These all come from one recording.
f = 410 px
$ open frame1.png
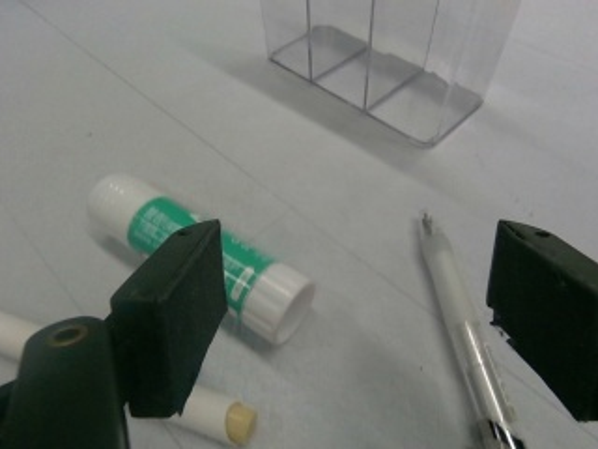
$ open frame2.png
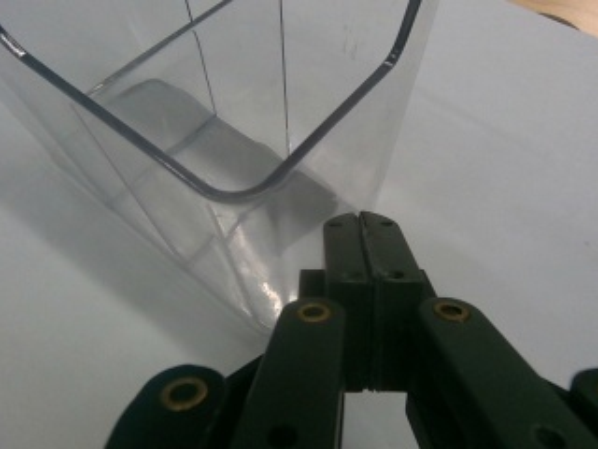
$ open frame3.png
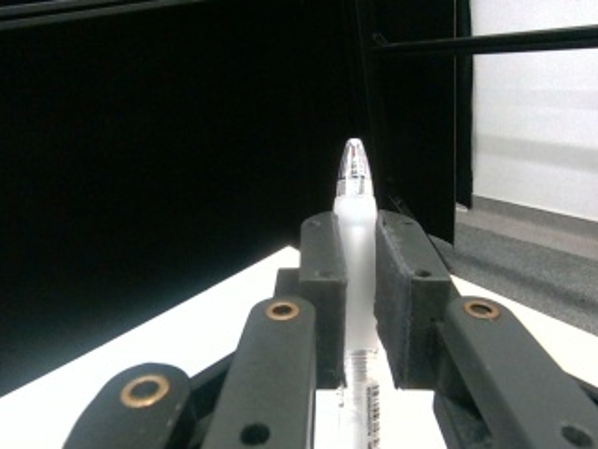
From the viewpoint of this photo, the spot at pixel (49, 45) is 730 mm away.
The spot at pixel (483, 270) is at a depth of 1461 mm.
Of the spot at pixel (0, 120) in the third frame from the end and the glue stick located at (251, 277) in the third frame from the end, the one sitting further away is the spot at pixel (0, 120) in the third frame from the end.
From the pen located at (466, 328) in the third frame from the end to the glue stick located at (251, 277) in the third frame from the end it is 77 mm.
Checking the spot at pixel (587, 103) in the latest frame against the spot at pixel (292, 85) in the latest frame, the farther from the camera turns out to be the spot at pixel (587, 103) in the latest frame.
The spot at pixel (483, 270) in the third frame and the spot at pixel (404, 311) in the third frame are 1543 mm apart.
